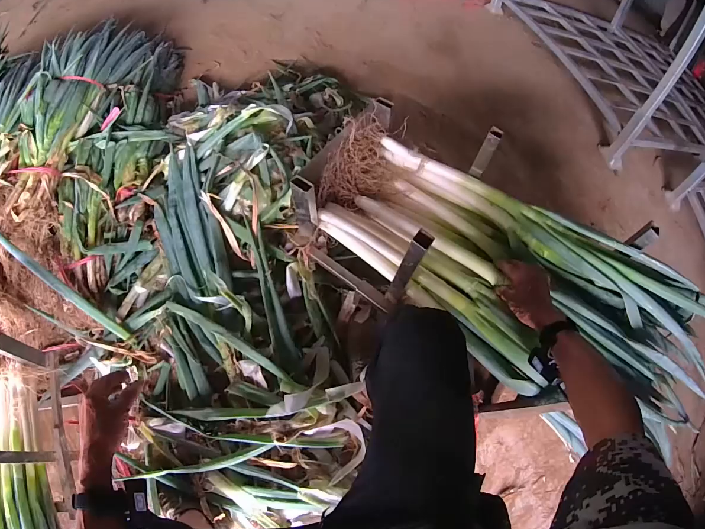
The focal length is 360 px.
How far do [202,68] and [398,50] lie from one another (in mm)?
858

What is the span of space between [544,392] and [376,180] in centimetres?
54.8

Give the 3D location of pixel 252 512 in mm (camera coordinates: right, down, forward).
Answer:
(-193, 538, 629)

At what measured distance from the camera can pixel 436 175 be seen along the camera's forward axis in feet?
2.383

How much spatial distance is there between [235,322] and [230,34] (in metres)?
1.398

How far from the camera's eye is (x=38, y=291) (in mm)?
742

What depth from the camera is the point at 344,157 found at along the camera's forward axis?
712mm

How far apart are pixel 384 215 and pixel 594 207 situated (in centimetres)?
99.3

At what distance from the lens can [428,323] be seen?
0.409 metres

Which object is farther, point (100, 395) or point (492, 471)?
point (492, 471)

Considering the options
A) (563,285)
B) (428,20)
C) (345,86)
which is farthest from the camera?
(428,20)

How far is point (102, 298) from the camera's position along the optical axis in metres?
0.786

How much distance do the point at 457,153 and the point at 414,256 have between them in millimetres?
771

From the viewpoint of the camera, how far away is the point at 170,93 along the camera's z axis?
1128 millimetres

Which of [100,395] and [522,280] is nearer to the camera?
[100,395]

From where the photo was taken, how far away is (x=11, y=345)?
0.533 metres

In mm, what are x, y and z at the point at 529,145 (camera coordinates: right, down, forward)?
(703, -452, 1240)

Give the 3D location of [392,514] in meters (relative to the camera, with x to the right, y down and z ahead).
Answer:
(0.064, 0.324, 0.392)

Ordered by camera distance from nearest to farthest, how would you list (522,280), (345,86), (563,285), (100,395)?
(100,395) < (522,280) < (563,285) < (345,86)

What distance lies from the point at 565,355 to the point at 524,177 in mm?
909

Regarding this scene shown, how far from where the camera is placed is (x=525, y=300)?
532 millimetres

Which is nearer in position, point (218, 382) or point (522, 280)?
point (522, 280)

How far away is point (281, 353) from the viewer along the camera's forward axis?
0.767m
